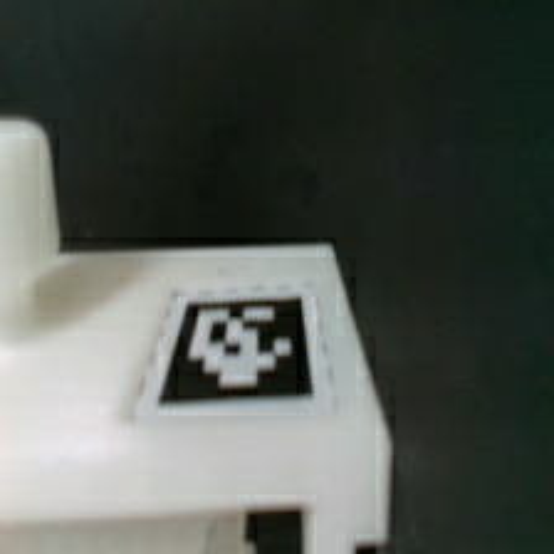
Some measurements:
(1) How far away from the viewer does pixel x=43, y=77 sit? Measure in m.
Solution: The depth is 0.126m.
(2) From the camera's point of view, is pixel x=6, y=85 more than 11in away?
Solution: No
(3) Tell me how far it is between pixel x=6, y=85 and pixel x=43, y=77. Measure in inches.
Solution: Best guess: 0.5in.
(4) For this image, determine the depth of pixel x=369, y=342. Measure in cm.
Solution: Looks like 14.8cm.
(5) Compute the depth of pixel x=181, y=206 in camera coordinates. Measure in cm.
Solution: Pixel x=181, y=206 sits about 13.5cm away.
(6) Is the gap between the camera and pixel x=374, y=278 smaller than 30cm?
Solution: Yes
